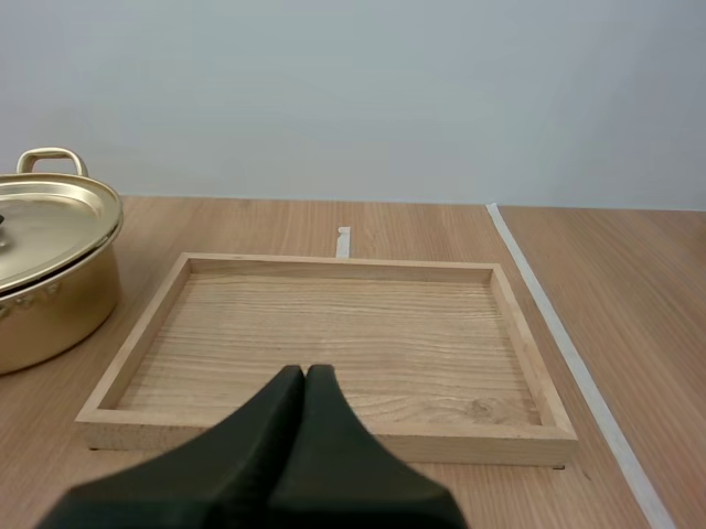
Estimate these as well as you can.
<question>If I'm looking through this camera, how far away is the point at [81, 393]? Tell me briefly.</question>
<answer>The depth is 26.1 centimeters.</answer>
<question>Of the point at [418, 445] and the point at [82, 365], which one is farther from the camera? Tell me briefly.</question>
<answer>The farther one is the point at [82, 365].</answer>
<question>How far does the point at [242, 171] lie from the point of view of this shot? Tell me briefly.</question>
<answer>Maybe 46.2 centimeters.</answer>
